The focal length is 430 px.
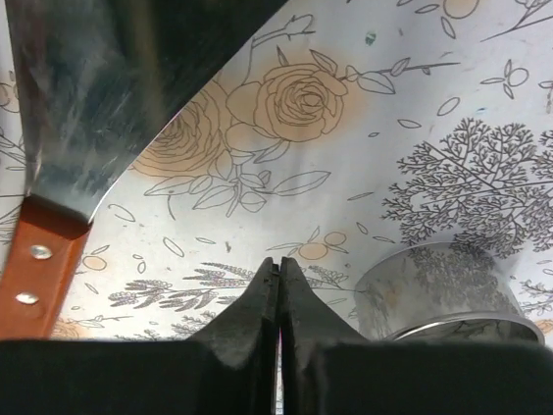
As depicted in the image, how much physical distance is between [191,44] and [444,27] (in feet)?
0.216

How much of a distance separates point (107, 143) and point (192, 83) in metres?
0.033

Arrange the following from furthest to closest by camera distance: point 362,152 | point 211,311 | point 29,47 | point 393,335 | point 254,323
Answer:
point 211,311
point 393,335
point 362,152
point 29,47
point 254,323

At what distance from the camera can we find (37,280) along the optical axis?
0.152 m

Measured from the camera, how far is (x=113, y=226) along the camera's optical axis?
0.159 meters

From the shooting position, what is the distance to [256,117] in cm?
12.8

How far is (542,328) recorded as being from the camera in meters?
0.219

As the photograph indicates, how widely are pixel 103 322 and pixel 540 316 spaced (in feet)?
0.717

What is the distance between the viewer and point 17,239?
14.1 centimetres

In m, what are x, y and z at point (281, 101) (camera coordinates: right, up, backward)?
(0.002, 0.031, -0.125)

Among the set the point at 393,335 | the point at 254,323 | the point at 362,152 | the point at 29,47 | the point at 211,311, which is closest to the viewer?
the point at 254,323

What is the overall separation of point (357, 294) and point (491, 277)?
5.7 cm

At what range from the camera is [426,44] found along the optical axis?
4.48 inches

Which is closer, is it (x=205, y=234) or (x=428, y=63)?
(x=428, y=63)

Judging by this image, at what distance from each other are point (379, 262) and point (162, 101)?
109 millimetres

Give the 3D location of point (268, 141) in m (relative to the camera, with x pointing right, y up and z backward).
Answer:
(-0.003, 0.021, -0.135)

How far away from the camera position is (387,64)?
0.117m

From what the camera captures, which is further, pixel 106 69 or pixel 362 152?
pixel 362 152

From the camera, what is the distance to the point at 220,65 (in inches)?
4.47

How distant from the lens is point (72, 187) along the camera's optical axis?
137 mm

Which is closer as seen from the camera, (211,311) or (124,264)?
(124,264)

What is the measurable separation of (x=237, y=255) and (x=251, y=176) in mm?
42

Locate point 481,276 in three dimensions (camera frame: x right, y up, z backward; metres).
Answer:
(0.082, -0.027, -0.166)
